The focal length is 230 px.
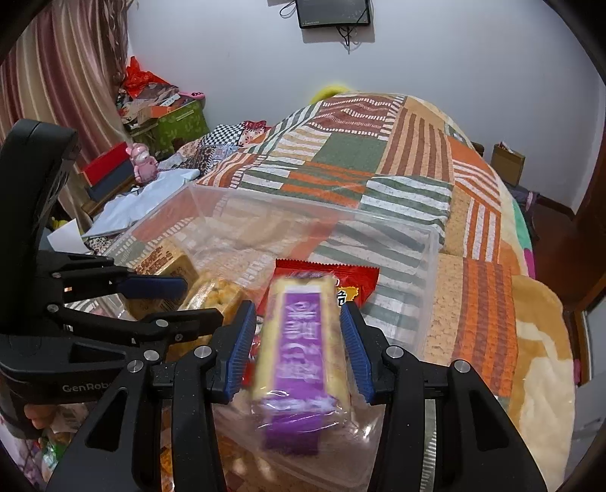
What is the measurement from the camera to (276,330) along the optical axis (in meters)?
0.109

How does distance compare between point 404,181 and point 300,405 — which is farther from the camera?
point 404,181

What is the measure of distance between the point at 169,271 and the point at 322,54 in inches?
56.81

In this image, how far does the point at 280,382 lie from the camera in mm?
85

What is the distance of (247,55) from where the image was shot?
1089 millimetres

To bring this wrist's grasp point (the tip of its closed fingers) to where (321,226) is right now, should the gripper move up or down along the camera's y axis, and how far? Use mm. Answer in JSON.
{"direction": "up", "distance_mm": 65}

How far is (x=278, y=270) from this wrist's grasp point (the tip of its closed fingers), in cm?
7.5

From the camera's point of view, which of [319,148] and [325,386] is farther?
[319,148]

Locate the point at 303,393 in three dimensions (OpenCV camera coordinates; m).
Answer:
(0.003, 0.056, 0.081)

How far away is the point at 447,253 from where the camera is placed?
22.5cm

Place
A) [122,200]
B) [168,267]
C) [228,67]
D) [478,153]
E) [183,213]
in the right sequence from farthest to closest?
[228,67]
[122,200]
[478,153]
[183,213]
[168,267]

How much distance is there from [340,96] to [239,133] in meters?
0.532

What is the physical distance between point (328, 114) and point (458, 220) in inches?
14.29

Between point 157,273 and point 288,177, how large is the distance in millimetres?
243

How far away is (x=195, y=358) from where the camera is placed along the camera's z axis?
0.230 feet

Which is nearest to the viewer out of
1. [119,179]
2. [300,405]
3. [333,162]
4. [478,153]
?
[300,405]

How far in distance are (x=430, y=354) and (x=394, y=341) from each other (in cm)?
3.3

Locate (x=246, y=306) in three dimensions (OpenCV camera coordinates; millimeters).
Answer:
(-24, 26, 109)

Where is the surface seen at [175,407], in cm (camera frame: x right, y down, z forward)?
(-3.3, 4.4, 4.8)

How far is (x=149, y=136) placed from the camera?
121.7 centimetres

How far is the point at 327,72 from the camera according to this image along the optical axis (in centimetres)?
108.0

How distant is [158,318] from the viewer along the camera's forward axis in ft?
0.345

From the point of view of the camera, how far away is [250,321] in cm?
10.4

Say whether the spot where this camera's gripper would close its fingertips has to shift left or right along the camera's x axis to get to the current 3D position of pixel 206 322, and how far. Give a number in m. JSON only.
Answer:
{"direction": "left", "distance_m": 0.055}

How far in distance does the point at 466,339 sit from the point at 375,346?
13.1 cm

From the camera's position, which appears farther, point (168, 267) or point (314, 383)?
point (168, 267)

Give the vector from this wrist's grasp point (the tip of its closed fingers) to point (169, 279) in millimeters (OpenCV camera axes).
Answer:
(-96, -15, 28)
